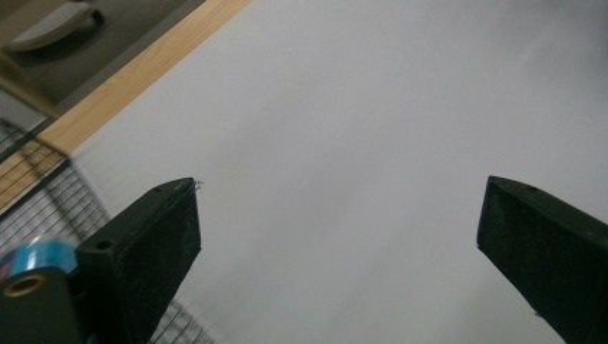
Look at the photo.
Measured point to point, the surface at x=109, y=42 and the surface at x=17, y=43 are 35.2 cm apart.
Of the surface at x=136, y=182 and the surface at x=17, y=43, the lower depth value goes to the surface at x=136, y=182.
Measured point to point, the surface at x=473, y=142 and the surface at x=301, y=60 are 19.5 cm apart.
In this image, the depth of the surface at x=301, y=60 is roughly 34.6 cm.
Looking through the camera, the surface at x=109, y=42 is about 139.4 cm away.
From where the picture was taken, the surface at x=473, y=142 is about 26.7 cm away.
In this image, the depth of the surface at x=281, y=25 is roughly 37.7 cm.
